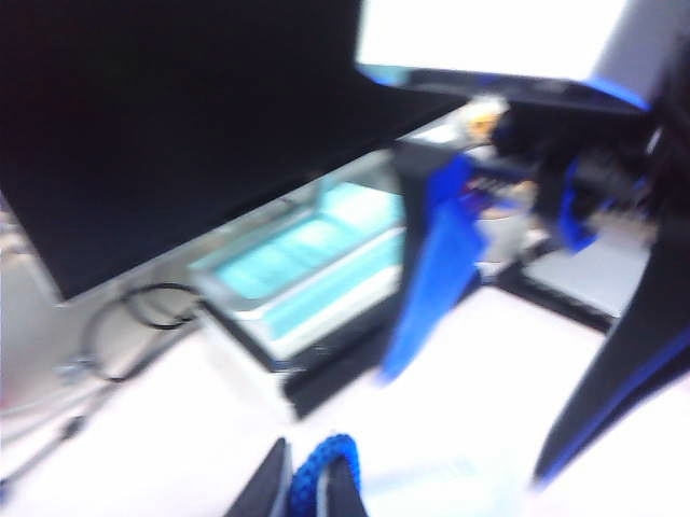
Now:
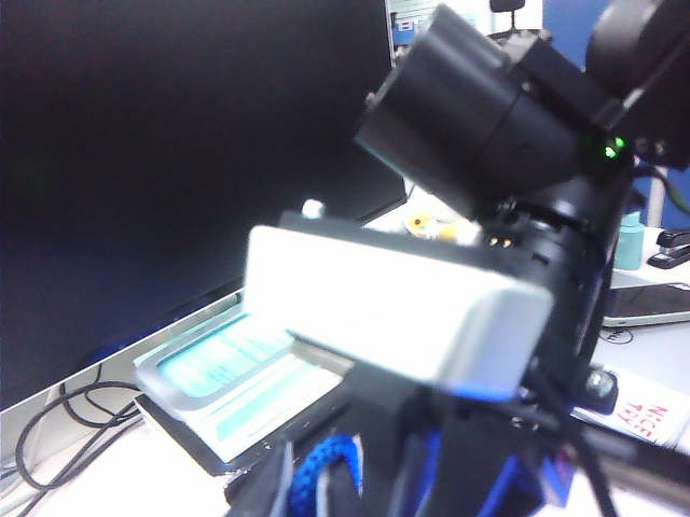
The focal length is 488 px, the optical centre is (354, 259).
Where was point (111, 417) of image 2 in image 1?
[170, 319]
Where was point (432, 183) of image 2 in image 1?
moved
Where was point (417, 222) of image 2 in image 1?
[479, 125]
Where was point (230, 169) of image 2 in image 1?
[278, 61]
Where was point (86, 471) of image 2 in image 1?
[150, 367]
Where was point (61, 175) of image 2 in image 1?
[106, 60]
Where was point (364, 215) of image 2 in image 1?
[420, 119]
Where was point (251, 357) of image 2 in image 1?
[303, 262]
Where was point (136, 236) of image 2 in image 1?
[184, 131]
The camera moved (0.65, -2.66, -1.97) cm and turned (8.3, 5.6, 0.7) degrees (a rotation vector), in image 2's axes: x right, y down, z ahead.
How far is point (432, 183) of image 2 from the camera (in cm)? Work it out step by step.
Same point in image 1: it moved, so can't triangulate
Depth by eye ≈ 19.6 cm
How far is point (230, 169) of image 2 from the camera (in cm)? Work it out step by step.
Same point in image 1: (278, 61)
Lens distortion: small
With the camera's turn undone = (278, 61) rotated by (-8.3, -5.6, -0.7) degrees = (231, 137)
Shift in y = 137 − 169 = -32 px
Pixels from centre = 137 − 259 = -122 px
Depth = (focal length × move down − pixels from centre × move ahead) / shift = (488 × (-2.66) − (-122) × (-1.97)) / (-32) = (-1298.08 − 240.34) / (-32) = -1538.42 / (-32) = 48.1 cm
